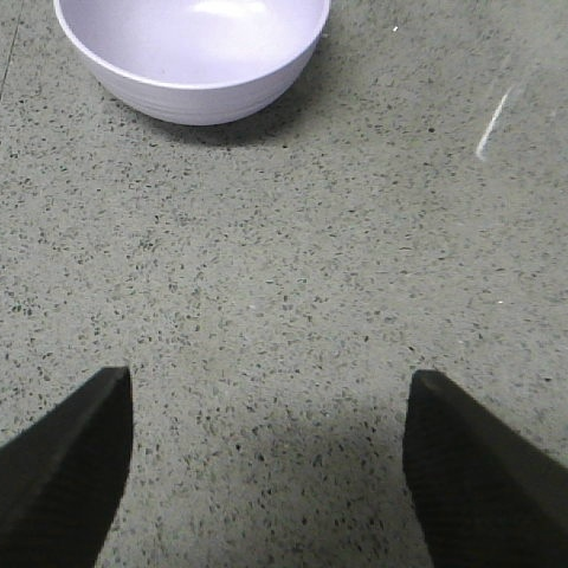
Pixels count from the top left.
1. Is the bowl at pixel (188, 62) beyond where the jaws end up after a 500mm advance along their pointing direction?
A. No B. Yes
A.
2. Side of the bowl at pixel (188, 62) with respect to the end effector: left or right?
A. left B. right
A.
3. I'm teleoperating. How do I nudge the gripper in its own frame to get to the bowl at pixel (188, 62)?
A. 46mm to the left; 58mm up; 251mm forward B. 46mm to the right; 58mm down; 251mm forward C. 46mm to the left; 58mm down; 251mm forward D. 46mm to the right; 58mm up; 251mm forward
A.
